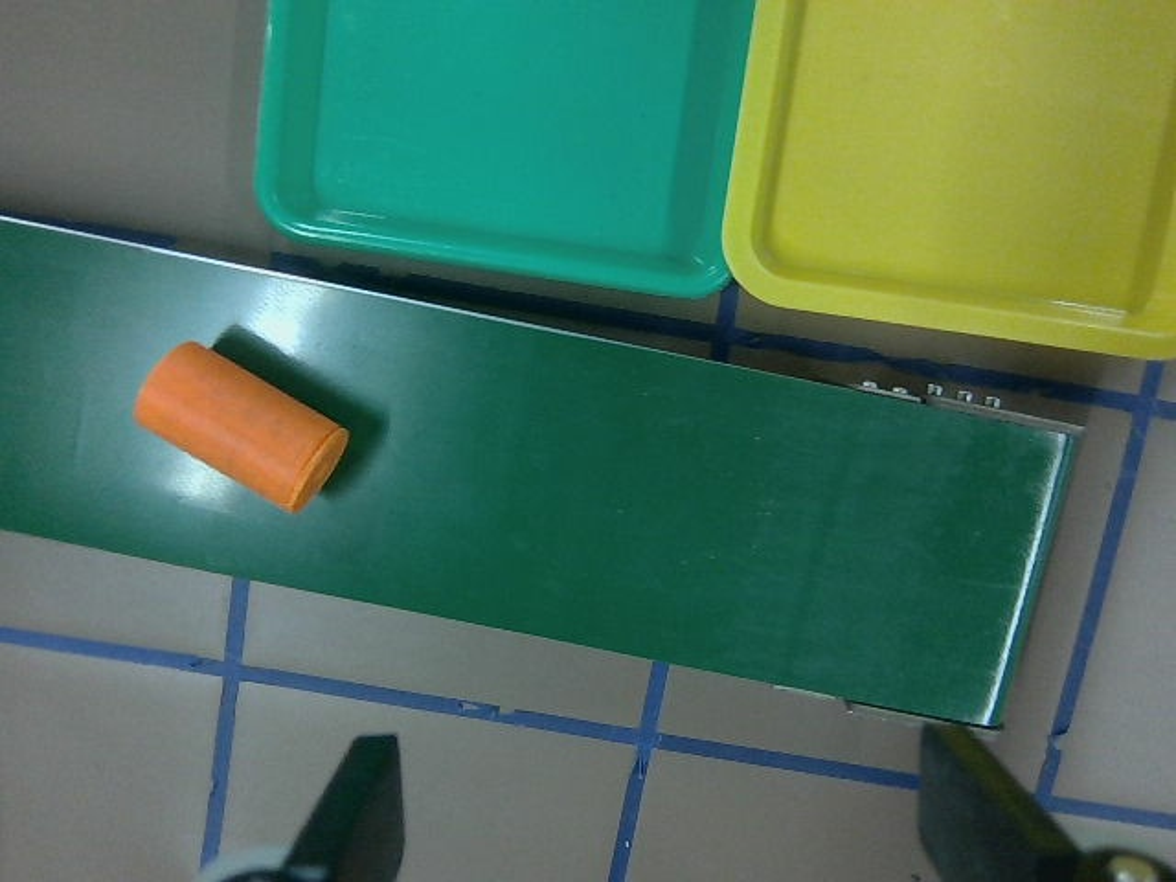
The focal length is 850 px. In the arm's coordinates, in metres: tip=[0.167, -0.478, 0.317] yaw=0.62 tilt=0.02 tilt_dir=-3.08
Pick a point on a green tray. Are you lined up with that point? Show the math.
Green tray: pixel (511, 136)
Spot straight below the gripper: (628, 519)
Gap right in the picture ~ -0.059 m
Gap up in the picture ~ 0.197 m
Picture right, in the arm's axes = (cos(yaw), sin(yaw)) = (cos(0.62), sin(0.62)) = (0.814, 0.581)
Picture up, in the arm's axes = (-sin(yaw), cos(yaw)) = (-0.581, 0.814)
Move = gap right * picture right + gap up * picture up = -0.059 * (0.814, 0.581) + 0.197 * (-0.581, 0.814) = (-0.162, 0.126) m
Target = tip + move = (0.167, -0.478) + (-0.162, 0.126) = (0.005, -0.352) m
Length of the move = sqrt((-0.162)**2 + 0.126**2) = 0.205 m
Lined up (within 0.02 m)? 0.205 >= 0.02, so no
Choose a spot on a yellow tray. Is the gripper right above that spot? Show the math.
Yellow tray: pixel (952, 166)
Spot straight below the gripper: (628, 519)
Gap right in the picture ~ 0.177 m
Gap up in the picture ~ 0.177 m
Picture right, in the arm's axes = (cos(yaw), sin(yaw)) = (cos(0.62), sin(0.62)) = (0.814, 0.581)
Picture up, in the arm's axes = (-sin(yaw), cos(yaw)) = (-0.581, 0.814)
Move = gap right * picture right + gap up * picture up = 0.177 * (0.814, 0.581) + 0.177 * (-0.581, 0.814) = (0.041, 0.247) m
Target = tip + move = (0.167, -0.478) + (0.041, 0.247) = (0.208, -0.231) m
Length of the move = sqrt(0.041**2 + 0.247**2) = 0.250 m
Lined up (within 0.02 m)? 0.250 >= 0.02, so no
